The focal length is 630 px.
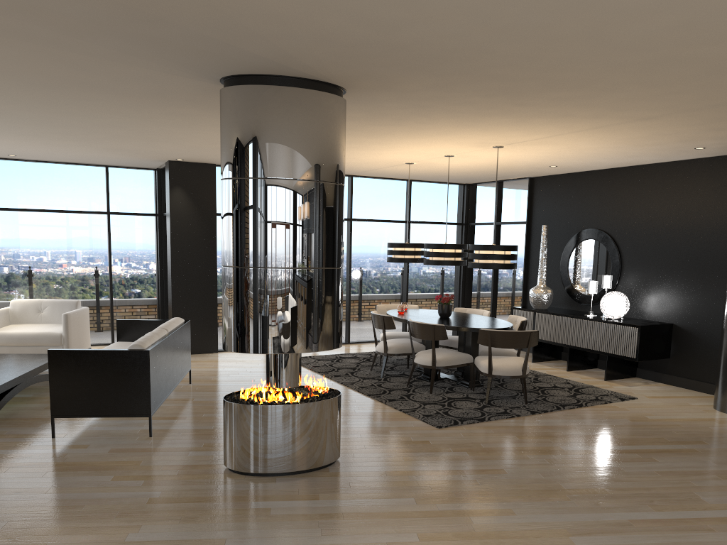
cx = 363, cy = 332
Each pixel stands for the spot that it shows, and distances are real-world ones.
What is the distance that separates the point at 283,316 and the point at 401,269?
6586 mm

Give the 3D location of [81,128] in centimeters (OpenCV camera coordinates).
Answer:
(-282, -204, 627)

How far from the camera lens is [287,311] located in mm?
4310

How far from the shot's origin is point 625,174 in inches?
324

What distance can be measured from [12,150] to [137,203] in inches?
80.0

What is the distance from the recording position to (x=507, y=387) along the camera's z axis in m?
7.39

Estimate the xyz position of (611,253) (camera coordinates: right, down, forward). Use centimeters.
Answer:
(334, -106, 845)

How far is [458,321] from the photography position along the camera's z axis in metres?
7.39

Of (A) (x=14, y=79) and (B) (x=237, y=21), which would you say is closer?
(B) (x=237, y=21)

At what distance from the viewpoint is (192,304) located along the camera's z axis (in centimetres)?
904

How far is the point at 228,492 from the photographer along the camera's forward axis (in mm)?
4184

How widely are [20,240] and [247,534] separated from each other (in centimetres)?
738

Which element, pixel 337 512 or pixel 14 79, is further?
pixel 14 79

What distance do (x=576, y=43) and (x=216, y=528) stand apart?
335 cm

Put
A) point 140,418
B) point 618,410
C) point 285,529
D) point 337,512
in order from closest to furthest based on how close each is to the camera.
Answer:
point 285,529, point 337,512, point 140,418, point 618,410

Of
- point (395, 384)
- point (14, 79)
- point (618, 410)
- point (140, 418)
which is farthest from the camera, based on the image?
point (395, 384)

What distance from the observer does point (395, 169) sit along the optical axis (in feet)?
30.2

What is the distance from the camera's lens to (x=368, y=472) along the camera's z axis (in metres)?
4.59

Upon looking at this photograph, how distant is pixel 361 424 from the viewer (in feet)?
19.1

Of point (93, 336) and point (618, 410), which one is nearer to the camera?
point (618, 410)

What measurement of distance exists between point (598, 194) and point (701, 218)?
159cm

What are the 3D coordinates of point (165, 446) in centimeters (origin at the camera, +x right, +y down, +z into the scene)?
(-160, 92, 507)

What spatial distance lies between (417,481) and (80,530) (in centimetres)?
218
